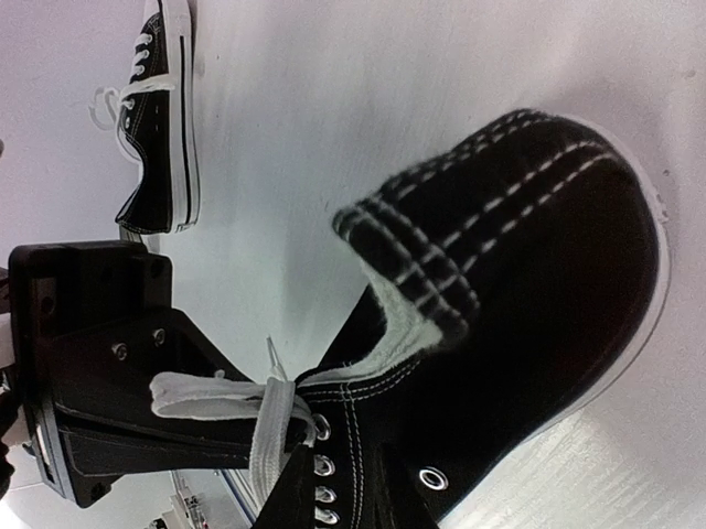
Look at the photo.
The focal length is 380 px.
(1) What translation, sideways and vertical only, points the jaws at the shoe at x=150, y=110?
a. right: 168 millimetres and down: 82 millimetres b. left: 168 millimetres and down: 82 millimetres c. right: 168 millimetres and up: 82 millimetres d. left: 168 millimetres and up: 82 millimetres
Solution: d. left: 168 millimetres and up: 82 millimetres
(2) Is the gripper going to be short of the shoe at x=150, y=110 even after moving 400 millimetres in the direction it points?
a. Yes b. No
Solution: b. No
